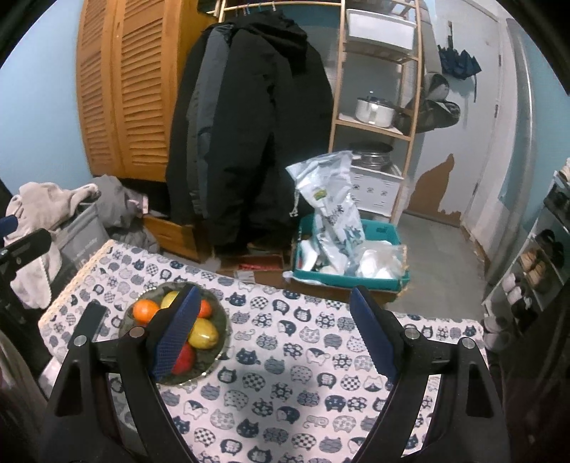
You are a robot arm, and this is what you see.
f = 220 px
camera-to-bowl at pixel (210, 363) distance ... 35 cm
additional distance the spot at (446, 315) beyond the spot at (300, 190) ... 25 cm
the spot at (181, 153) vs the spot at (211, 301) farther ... the spot at (181, 153)
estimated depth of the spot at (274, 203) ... 71 cm
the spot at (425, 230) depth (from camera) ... 139 cm
